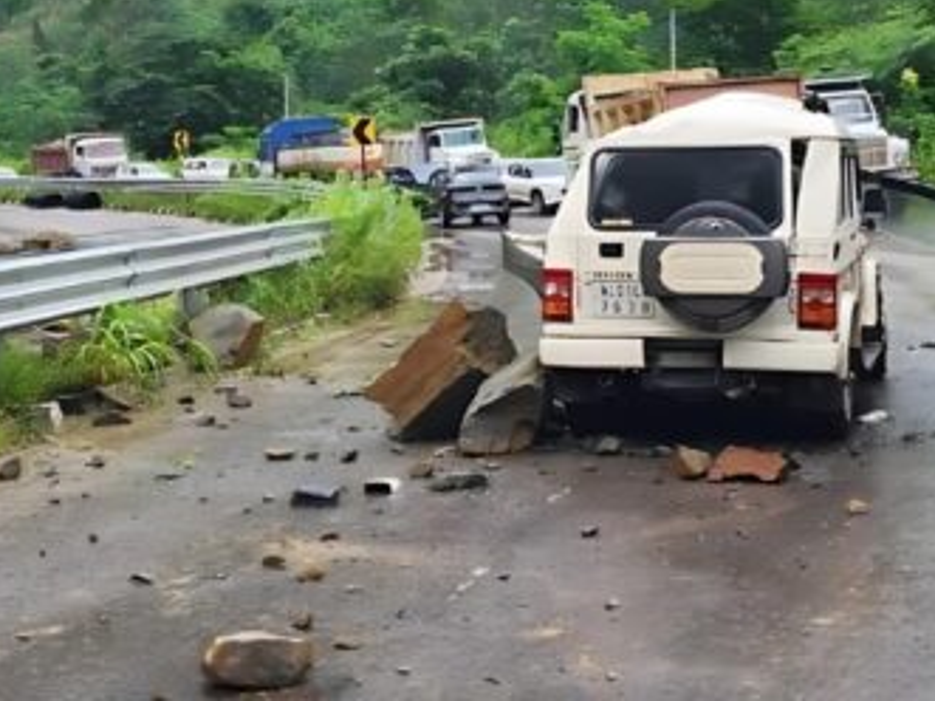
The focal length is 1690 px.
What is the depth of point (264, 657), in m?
5.305
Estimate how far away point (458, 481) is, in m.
8.359
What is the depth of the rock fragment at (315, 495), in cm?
802.3
